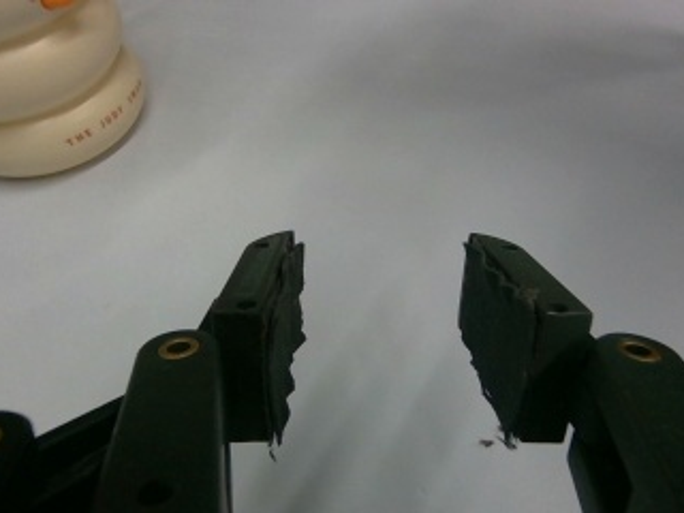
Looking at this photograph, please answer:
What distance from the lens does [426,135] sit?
247mm

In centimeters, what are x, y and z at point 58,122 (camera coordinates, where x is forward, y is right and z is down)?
(20.6, -12.7, -6.0)

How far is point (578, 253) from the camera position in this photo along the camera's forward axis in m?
0.207

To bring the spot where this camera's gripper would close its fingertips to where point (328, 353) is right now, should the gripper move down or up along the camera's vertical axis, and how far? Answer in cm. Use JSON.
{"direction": "down", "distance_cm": 3.0}

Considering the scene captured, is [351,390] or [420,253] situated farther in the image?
[420,253]

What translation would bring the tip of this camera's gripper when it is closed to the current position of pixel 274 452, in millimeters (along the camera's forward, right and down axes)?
(45, -32, 60)

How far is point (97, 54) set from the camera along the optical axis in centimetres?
20.3

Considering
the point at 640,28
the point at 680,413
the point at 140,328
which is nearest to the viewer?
the point at 680,413

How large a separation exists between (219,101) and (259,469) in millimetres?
195

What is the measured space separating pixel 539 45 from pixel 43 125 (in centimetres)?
28.4

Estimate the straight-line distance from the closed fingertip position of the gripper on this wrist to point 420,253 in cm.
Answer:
9.6

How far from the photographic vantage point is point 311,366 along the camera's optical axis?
6.93 inches

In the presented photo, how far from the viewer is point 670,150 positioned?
244mm

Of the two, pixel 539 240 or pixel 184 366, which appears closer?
pixel 184 366

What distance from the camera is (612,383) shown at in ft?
0.209

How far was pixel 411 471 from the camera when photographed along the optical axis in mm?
156

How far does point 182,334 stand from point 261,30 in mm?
277

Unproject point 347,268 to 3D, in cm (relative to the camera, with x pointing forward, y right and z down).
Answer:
(20.1, 0.2, 0.5)

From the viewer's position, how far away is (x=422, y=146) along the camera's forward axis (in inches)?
9.58

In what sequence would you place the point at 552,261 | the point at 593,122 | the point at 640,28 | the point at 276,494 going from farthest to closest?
the point at 640,28
the point at 593,122
the point at 552,261
the point at 276,494

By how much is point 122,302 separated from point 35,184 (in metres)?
0.088

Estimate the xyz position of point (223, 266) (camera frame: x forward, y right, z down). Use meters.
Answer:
(0.201, -0.051, 0.004)

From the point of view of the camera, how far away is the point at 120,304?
0.190 meters

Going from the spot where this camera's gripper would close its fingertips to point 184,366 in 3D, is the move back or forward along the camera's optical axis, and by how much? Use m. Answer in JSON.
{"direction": "back", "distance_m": 0.046}

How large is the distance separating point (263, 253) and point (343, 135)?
0.534 ft

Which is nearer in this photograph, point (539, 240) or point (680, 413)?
point (680, 413)

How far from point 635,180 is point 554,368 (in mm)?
202
